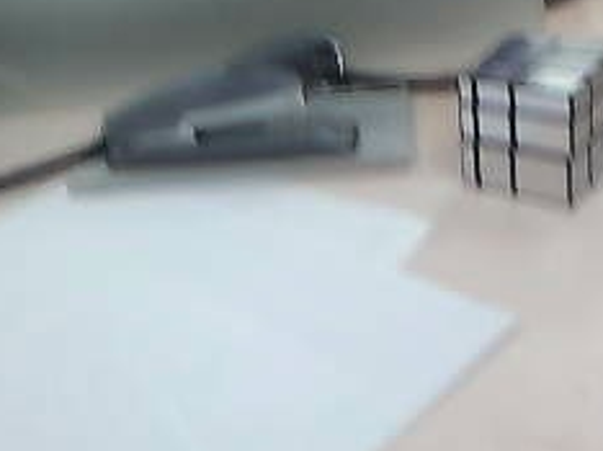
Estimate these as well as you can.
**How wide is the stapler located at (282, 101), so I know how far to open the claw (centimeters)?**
5.9 centimeters or so.

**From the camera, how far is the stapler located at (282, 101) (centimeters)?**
61.6 centimeters from the camera.

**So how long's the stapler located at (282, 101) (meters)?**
Around 0.157 meters, longest side.

